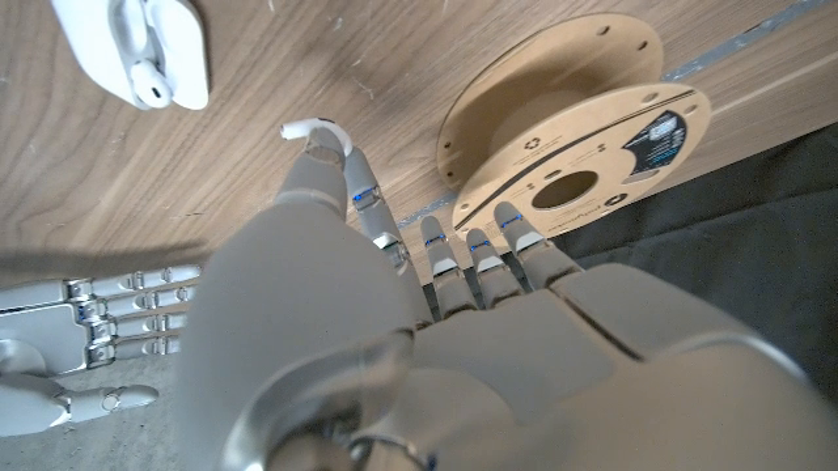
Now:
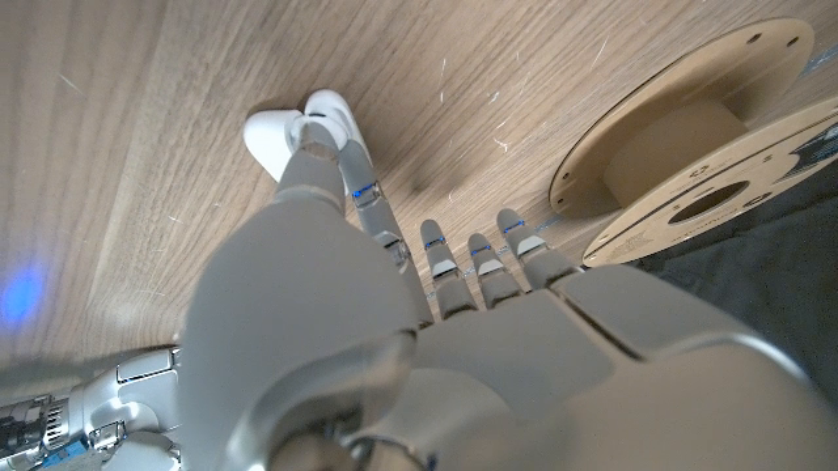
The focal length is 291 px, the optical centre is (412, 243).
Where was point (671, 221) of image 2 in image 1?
[534, 204]
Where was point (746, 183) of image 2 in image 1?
[595, 176]
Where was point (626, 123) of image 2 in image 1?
[497, 96]
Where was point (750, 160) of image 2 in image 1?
[584, 144]
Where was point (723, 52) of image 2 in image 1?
[577, 38]
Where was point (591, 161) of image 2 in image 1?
[470, 133]
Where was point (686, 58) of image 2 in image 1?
[541, 33]
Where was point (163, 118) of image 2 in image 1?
out of view
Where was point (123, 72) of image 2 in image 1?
out of view
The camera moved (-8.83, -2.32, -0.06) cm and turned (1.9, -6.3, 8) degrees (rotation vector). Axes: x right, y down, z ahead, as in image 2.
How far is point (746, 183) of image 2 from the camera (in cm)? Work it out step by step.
Match in image 1: (595, 176)
Lens distortion: small
Without the rotation = (595, 176) rotated by (-1.9, 6.3, -8) degrees = (629, 152)
Disparity in x = 629 - 746 = -117 px
Pixels from centre = 629 - 412 = 217 px
Depth = (focal length * move right - pixels from centre * move ahead) / disparity = (291 * (-8.83) - 217 * (-0.06)) / (-117) = (-2569.53 - (-13.02)) / (-117) = -2556.51 / (-117) = 21.9 cm
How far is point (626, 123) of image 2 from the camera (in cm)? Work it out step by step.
Match in image 1: (497, 96)
Lens distortion: small, but non-square pixels can throw off triangulation
Depth ≈ 22.5 cm
